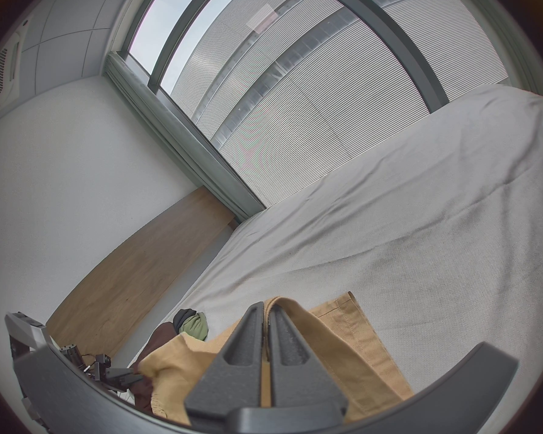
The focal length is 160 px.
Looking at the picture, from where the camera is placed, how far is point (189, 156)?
110.6 centimetres

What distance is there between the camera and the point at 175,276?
32.58 inches

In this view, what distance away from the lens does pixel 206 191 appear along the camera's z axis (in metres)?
1.270

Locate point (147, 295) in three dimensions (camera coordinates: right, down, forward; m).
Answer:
(-0.689, 0.436, 0.670)

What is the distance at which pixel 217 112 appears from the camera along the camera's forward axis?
1015mm

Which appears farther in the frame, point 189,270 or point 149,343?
point 189,270

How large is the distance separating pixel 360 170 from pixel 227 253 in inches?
31.47

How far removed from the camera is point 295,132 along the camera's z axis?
3.026 ft

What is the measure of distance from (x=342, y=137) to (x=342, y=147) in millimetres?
56

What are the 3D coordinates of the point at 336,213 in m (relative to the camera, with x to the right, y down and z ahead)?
(0.192, -0.010, 0.449)

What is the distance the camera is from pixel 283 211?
827 millimetres

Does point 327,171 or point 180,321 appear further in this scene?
point 327,171

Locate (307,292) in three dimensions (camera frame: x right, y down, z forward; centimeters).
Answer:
(7.2, 14.5, 28.4)

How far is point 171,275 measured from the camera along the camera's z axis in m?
0.812

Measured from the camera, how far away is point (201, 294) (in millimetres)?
625

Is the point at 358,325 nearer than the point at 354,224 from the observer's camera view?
Yes

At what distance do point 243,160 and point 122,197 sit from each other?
0.935 m

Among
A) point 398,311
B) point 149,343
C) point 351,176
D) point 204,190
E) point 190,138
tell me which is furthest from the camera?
point 204,190

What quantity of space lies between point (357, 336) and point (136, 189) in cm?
138.8

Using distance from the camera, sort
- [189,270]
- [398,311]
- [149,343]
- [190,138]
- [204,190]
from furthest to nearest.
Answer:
[204,190], [190,138], [189,270], [149,343], [398,311]

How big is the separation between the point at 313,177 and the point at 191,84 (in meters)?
1.165

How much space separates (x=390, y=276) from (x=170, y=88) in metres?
1.836

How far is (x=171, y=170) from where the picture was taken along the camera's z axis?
1188 mm
